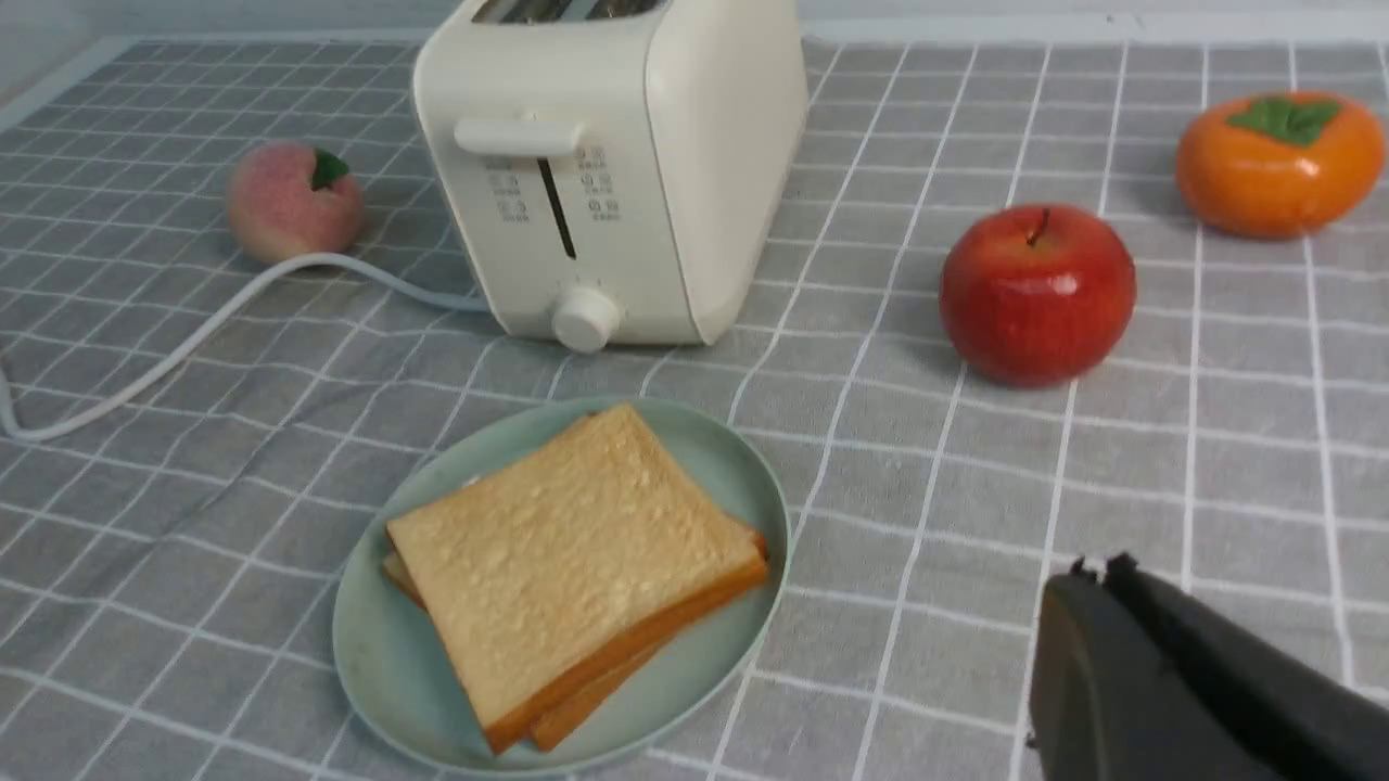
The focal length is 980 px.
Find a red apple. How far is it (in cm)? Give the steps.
Position in the image: (1039, 280)
Endpoints: (939, 295), (1135, 295)
Size in pixels = 1135 - 939 = 196 px
True size ~ 7.9 cm
Depth = focal length * true size / size in pixels = 980 * 7.9 / 196 = 39.5 cm
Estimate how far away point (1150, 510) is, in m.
0.384
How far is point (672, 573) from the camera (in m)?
0.363
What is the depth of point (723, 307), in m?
0.465
